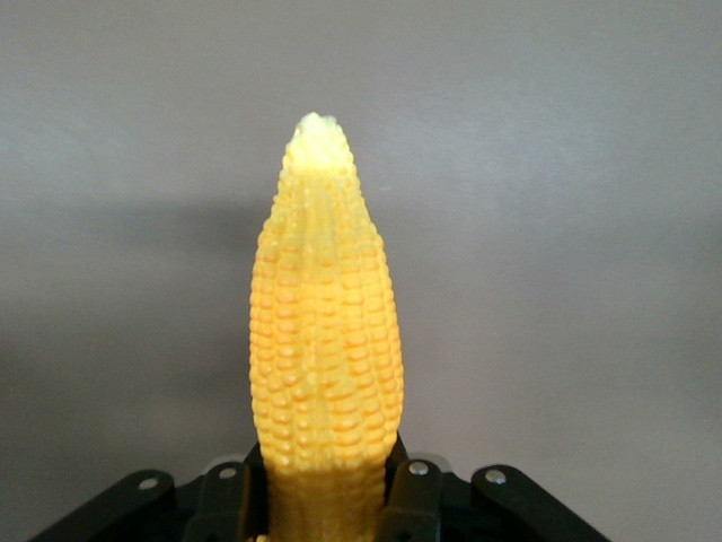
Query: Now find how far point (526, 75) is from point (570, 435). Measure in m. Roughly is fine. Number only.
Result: 0.24
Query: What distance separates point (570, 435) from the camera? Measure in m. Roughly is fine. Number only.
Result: 0.30
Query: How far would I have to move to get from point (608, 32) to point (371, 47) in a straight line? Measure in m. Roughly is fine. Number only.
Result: 0.14
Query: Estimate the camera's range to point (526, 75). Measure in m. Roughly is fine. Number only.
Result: 0.26
